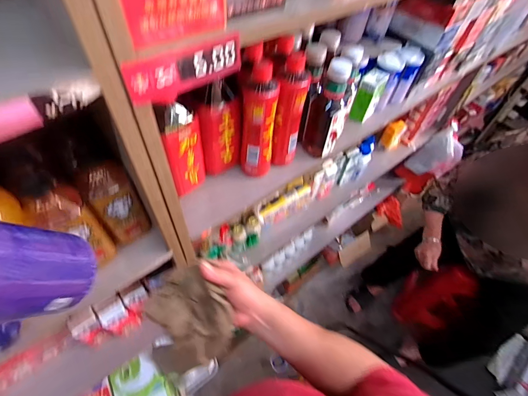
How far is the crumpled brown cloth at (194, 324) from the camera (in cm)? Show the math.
Endpoints: (168, 274), (218, 356)
True span ≈ 12.6 cm
Span in the image = √((218 - 168)² + (356 - 274)²) = 96 px
Focal length ≈ 290 px
Distance from the camera = focal length × true span / span in the image = 290 × 12.6 / 96 = 38.1 cm
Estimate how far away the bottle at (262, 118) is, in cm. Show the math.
Endpoints: (264, 59), (251, 176)
True span ≈ 21.6 cm
Span in the image = √((264 - 251)² + (176 - 59)²) = 118 px
Distance from the camera = focal length × true span / span in the image = 290 × 21.6 / 118 = 53.1 cm
